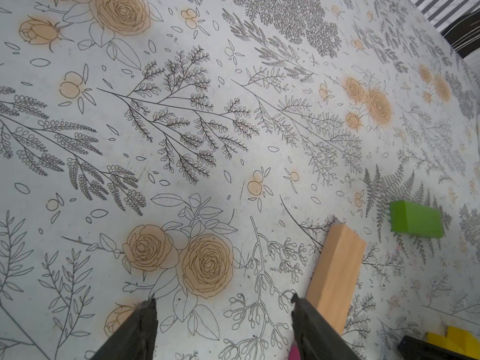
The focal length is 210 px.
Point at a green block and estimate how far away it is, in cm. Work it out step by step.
Location: (415, 219)
Edges: (413, 235), (419, 204)
Span in the image = √((419 − 413)² + (235 − 204)²) = 32 px
Physical span ≈ 3.3 cm
Depth = focal length × physical span ÷ span in the image = 210 × 3.3 ÷ 32 = 21.7 cm
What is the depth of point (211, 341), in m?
0.14
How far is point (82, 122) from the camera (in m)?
0.13
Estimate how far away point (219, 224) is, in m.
0.15
